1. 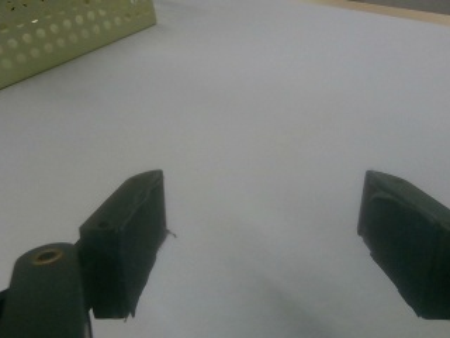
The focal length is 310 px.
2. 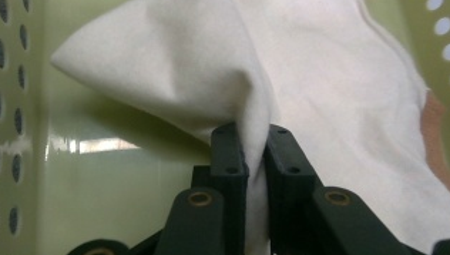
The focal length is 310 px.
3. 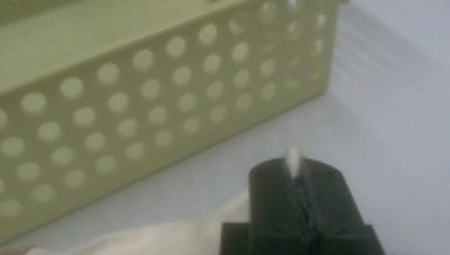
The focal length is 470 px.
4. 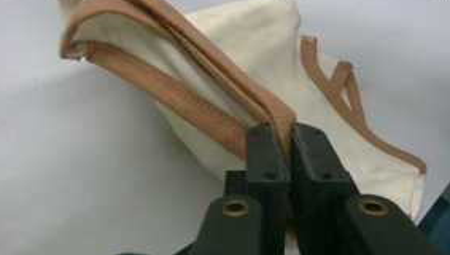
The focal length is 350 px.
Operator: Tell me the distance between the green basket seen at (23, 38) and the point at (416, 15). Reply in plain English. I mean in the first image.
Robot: Straight-line distance, the green basket seen at (23, 38) to the point at (416, 15): 48.4 centimeters.
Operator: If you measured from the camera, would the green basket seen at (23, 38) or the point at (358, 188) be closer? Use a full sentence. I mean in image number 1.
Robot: From the camera's viewpoint, the closer of the green basket seen at (23, 38) and the point at (358, 188) is the point at (358, 188).
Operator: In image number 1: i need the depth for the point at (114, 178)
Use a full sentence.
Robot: The camera's distance to the point at (114, 178) comes out to 21.4 centimeters.
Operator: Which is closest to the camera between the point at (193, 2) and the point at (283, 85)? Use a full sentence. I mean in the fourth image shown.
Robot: Between the point at (193, 2) and the point at (283, 85), the one more in the foreground is the point at (283, 85).
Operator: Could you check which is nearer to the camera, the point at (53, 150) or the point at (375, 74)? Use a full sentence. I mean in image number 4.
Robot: Comparing how far the point at (53, 150) and the point at (375, 74) are from the camera, the nearer is the point at (53, 150).
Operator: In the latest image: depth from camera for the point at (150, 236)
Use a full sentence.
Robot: The camera depth at the point at (150, 236) is 17.5 centimeters.
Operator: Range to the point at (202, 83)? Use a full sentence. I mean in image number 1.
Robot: The point at (202, 83) has a depth from the camera of 29.4 centimeters.
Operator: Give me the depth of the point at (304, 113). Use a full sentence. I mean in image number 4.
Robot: The point at (304, 113) has a depth from the camera of 24.8 centimeters.
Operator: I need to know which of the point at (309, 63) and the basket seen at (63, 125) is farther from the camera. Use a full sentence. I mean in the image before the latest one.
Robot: Out of the point at (309, 63) and the basket seen at (63, 125), the one further from the camera is the point at (309, 63).
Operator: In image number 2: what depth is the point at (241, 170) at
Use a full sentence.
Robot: From where the picture was taken, the point at (241, 170) is about 7.6 centimeters away.
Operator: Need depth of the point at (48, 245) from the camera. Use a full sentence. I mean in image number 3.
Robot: The point at (48, 245) lies at roughly 21.5 centimeters from the camera.
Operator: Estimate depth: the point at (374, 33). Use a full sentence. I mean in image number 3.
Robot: From where the picture was taken, the point at (374, 33) is about 31.1 centimeters away.
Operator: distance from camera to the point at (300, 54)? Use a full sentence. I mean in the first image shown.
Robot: The point at (300, 54) is at a depth of 31.7 centimeters.
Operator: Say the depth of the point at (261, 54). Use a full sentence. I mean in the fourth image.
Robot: The range from the camera to the point at (261, 54) is 27.3 centimeters.
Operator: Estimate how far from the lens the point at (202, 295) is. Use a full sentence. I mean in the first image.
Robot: The point at (202, 295) lies at roughly 14.8 centimeters from the camera.
